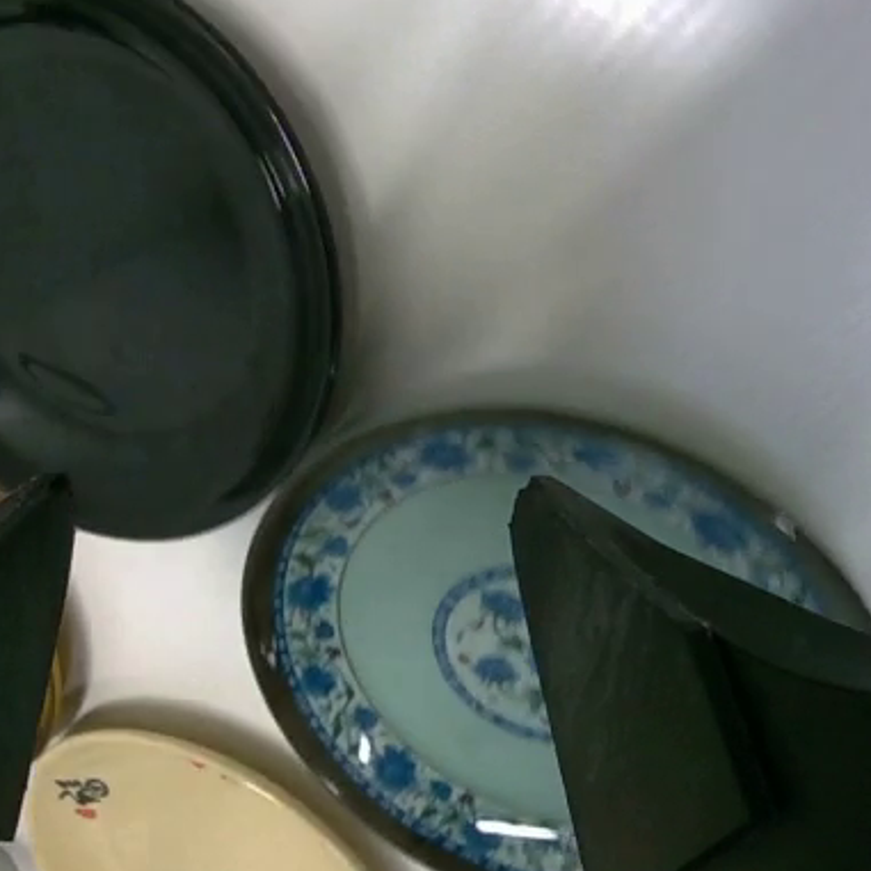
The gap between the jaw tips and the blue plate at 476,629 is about 102 mm.
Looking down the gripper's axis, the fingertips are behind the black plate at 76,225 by 97 mm.
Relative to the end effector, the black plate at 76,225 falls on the left.
